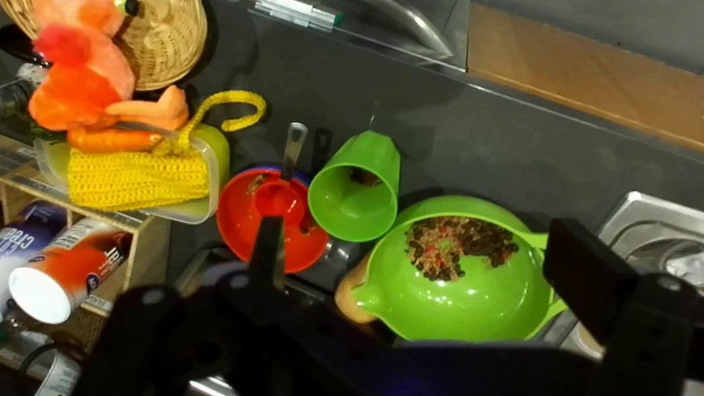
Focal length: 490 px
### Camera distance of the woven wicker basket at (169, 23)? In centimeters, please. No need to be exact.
52 centimeters

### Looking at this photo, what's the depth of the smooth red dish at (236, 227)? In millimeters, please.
615 millimeters

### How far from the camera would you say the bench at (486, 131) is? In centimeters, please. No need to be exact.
52 centimeters

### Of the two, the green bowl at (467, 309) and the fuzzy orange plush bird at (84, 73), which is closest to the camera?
the fuzzy orange plush bird

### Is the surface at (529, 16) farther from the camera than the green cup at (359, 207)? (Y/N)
Y

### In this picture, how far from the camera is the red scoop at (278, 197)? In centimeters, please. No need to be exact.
59 centimeters

